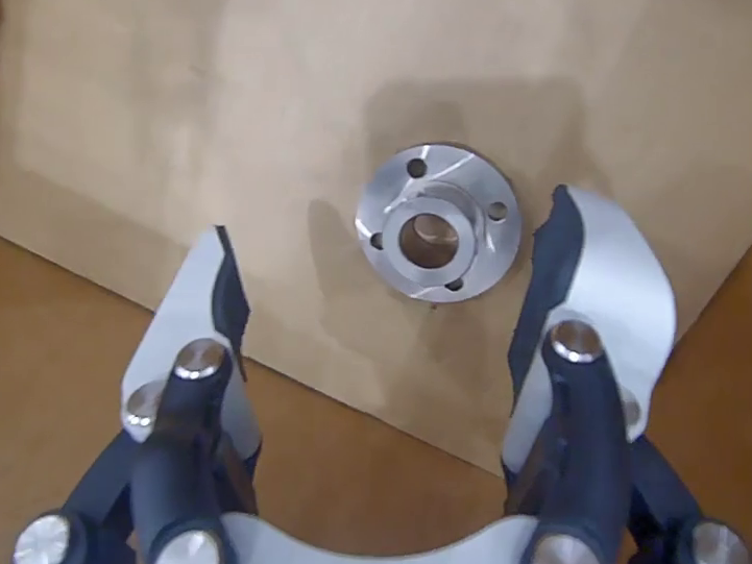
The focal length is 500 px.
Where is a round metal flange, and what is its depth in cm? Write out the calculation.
Position in the image: (437, 234)
Endpoints: (382, 167), (497, 281)
Span in the image = √((497 - 382)² + (281 - 167)²) = 162 px
Physical span ≈ 5.5 cm
Depth = focal length × physical span / span in the image = 500 × 5.5 / 162 = 17.0 cm
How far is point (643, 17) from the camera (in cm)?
14.3
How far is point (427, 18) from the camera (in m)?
0.157
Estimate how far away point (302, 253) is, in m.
0.193
